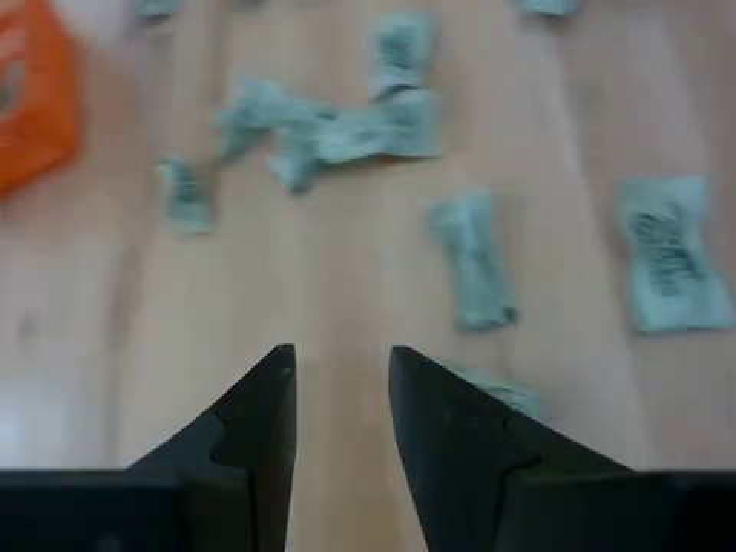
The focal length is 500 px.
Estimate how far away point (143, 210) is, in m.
0.292
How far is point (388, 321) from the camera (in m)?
0.218
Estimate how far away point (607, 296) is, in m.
0.191
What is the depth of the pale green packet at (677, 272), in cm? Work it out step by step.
Actual span ≈ 5.9 cm
Edges: (662, 179), (686, 329)
Apparent span = sqrt((686 - 662)^2 + (329 - 179)^2) = 152 px
Depth = focal length * actual span / apparent span = 500 * 5.9 / 152 = 19.4 cm
